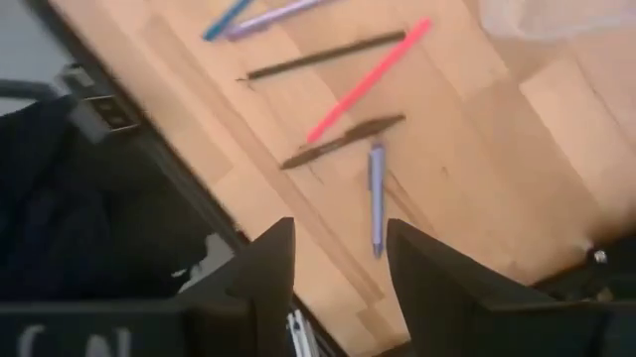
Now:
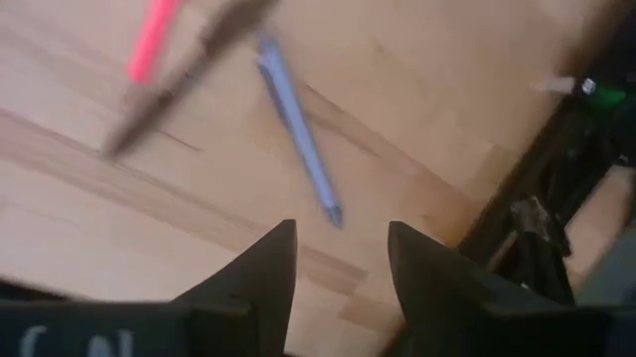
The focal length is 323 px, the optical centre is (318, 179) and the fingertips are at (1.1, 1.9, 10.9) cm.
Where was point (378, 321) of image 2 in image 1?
[379, 333]
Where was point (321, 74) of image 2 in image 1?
[401, 171]
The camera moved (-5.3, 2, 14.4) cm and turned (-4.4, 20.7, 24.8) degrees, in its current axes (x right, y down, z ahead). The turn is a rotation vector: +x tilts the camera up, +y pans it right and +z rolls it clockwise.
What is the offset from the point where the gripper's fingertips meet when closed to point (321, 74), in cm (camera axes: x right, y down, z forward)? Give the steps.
In image 1: (401, 171)
Lens distortion: small
Corrected for the turn = (401, 171) rotated by (4.4, -20.7, -24.8) degrees = (270, 138)
Shift in y = 138 - 74 = 64 px
Pixels from centre = 138 - 179 = -41 px
Depth = (focal length * move down - pixels from centre * move ahead) / shift = (323 * 2 - (-41) * 14.4) / 64 = (646 - (-590.4)) / 64 = 1236.4 / 64 = 19.3 cm
Right of the camera = (x - centre x) * depth / focal length = (321 - 318) * 19.3 / 323 = 0.2 cm
Down from the camera = (y - centre y) * depth / focal length = (74 - 179) * 19.3 / 323 = -6.3 cm
Offset = (right, down, depth) - fingertips = (0.2, -6.3, 19.3) - (1.1, 1.9, 10.9) = (-0.9, -8.2, 8.4) cm
Between the fingers? no
